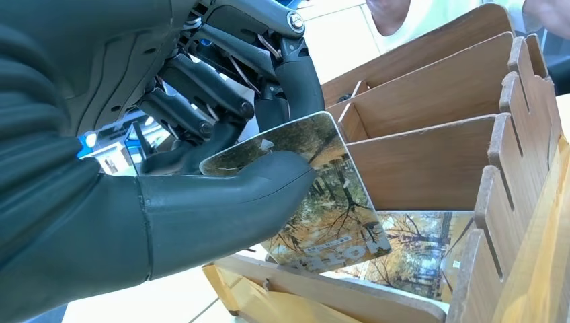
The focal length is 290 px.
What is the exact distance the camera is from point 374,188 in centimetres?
14.8
